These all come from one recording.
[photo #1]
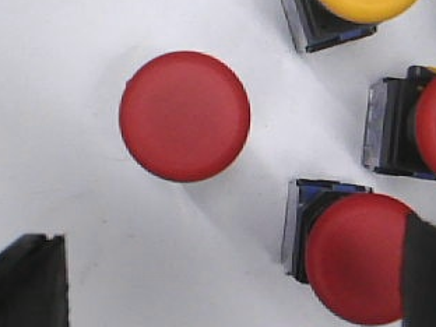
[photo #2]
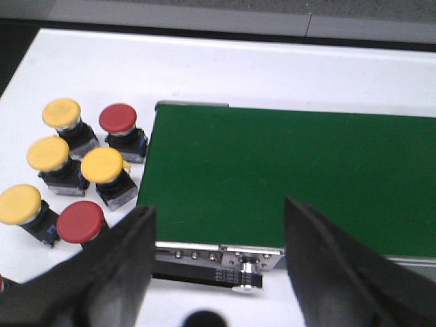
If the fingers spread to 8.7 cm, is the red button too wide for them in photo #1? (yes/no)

no

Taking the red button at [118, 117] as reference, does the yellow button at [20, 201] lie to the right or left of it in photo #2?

left

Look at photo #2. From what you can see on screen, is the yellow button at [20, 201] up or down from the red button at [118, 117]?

down

